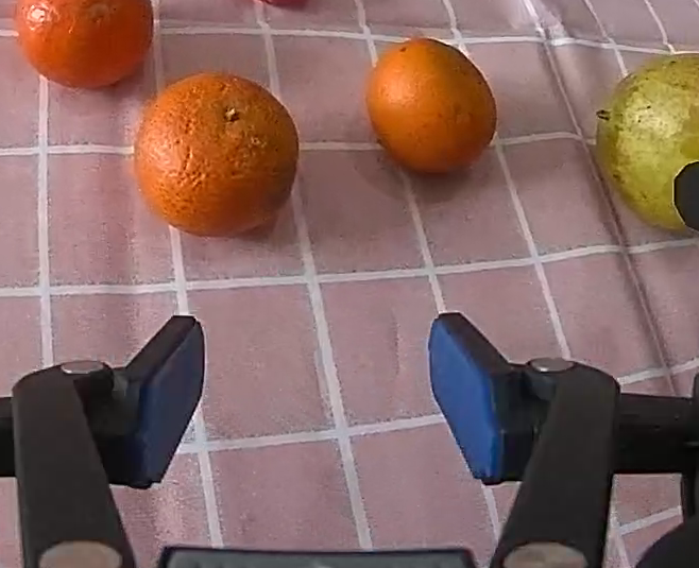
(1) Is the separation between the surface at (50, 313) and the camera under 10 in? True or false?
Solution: True.
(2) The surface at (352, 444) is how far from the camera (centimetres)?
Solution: Approximately 22.2 cm.
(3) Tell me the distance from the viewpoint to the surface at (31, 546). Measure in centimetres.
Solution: Approximately 6.6 cm.
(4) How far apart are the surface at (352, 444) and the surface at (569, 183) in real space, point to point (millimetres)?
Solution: Approximately 130 mm.
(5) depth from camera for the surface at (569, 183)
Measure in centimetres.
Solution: Approximately 28.3 cm.
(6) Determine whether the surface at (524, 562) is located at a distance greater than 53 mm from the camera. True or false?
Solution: True.
